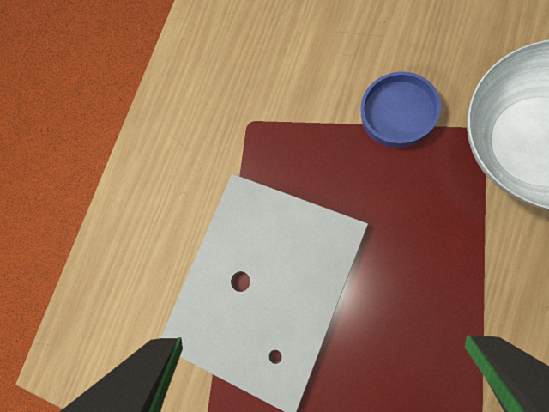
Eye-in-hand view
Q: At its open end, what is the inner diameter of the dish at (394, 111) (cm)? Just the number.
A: 6
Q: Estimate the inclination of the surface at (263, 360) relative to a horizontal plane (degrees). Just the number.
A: 0
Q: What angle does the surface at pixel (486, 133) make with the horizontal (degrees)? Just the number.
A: 38
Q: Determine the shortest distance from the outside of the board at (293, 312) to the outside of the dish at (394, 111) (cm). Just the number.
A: 8
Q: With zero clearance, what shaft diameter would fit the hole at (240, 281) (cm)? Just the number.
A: 2
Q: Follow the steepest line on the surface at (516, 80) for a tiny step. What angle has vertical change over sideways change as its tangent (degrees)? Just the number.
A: 46
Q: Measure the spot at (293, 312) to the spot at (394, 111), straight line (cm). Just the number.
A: 21
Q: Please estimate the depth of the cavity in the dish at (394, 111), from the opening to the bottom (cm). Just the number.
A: 1
